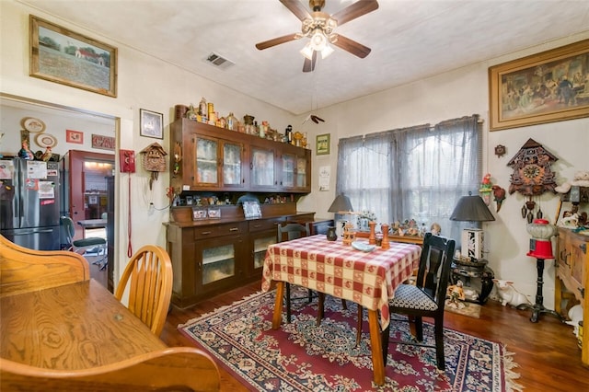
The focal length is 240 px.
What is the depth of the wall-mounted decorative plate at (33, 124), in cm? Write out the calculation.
Endpoints: (20, 122), (46, 127)
Actual size ≈ 43.3 cm
Apparent size = √((46 - 20)² + (127 - 122)²) = 26 px
Depth = focal length × actual size / apparent size = 240 × 43.3 / 26 = 399.7 cm
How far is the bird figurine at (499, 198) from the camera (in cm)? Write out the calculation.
Endpoints: (494, 185), (498, 212)
Actual size ≈ 32.5 cm
Apparent size = √((498 - 494)² + (212 - 185)²) = 27 px
Depth = focal length × actual size / apparent size = 240 × 32.5 / 27 = 288.9 cm
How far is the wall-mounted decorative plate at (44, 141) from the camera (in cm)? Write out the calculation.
Endpoints: (34, 140), (57, 140)
Actual size ≈ 39.6 cm
Apparent size = 57 - 34 = 23 px
Depth = focal length × actual size / apparent size = 240 × 39.6 / 23 = 413.2 cm
